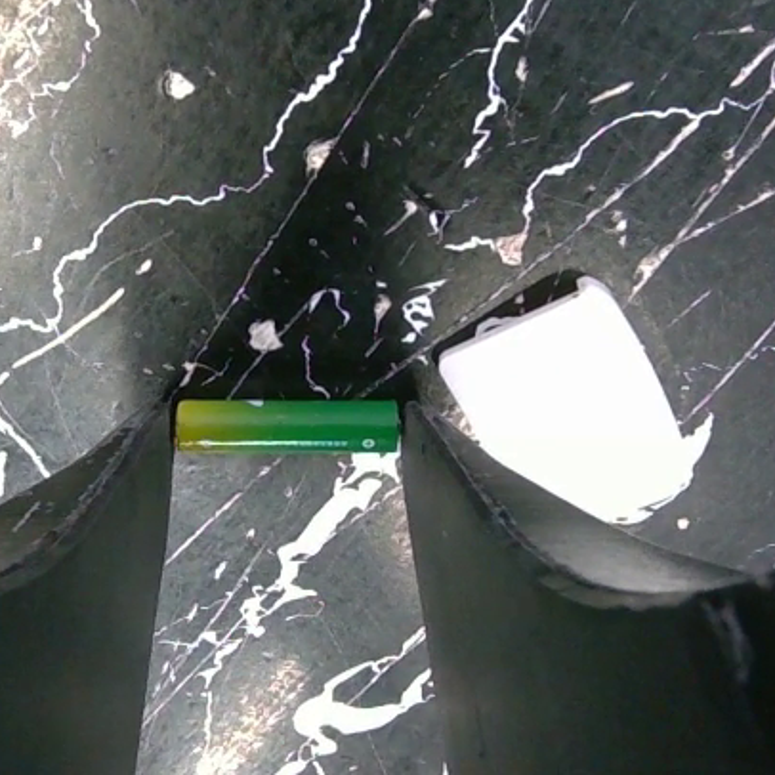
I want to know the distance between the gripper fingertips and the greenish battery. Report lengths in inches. 0.2 inches from the fingertips.
